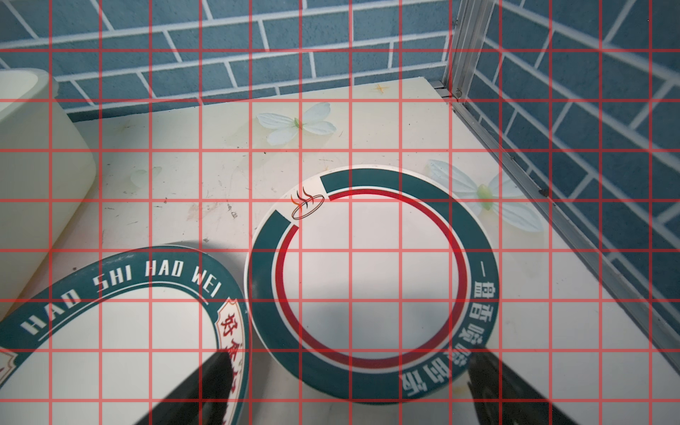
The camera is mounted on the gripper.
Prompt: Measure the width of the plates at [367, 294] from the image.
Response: 17.3 cm.

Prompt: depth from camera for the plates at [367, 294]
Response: 17.8 cm.

